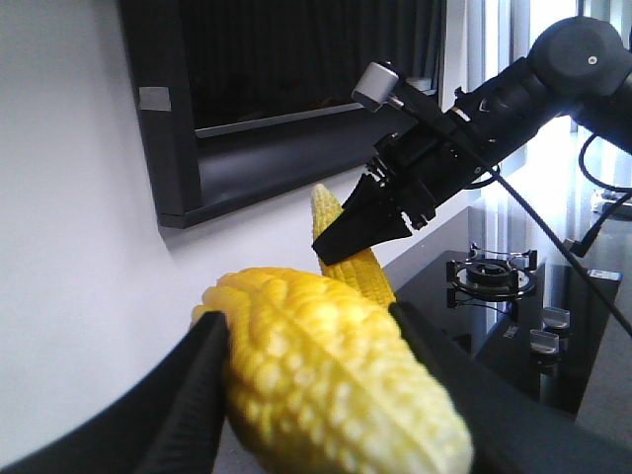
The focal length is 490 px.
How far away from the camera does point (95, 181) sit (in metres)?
0.61

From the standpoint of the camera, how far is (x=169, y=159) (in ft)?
2.09

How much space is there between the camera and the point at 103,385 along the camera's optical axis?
25.86 inches

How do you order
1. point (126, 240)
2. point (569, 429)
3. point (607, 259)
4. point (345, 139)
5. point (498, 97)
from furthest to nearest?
point (607, 259), point (345, 139), point (126, 240), point (498, 97), point (569, 429)

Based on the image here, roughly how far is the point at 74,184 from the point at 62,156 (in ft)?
0.12

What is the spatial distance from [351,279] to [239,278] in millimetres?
273

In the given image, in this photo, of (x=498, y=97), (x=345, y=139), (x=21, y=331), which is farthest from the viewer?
(x=345, y=139)

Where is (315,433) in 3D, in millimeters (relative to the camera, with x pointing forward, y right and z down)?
(66, 2, 29)

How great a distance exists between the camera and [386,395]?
69 mm

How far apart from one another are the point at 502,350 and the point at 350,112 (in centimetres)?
51.2

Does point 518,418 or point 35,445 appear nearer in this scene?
point 518,418

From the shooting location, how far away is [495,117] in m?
0.36

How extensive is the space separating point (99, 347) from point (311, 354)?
0.64 meters

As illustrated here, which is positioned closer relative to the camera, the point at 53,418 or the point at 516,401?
the point at 516,401

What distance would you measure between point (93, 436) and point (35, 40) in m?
0.59

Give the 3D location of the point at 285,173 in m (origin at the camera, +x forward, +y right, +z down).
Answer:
(0.828, -0.029, -0.080)

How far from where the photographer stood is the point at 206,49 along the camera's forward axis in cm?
64.4

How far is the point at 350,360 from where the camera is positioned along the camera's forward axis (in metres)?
0.08

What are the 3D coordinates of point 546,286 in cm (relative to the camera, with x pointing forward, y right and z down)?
(100.9, 50.3, 13.7)

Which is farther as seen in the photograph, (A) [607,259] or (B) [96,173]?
(A) [607,259]

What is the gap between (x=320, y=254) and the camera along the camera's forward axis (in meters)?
0.40

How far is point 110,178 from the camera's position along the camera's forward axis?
63.0 centimetres

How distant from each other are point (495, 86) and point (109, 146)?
0.47 m
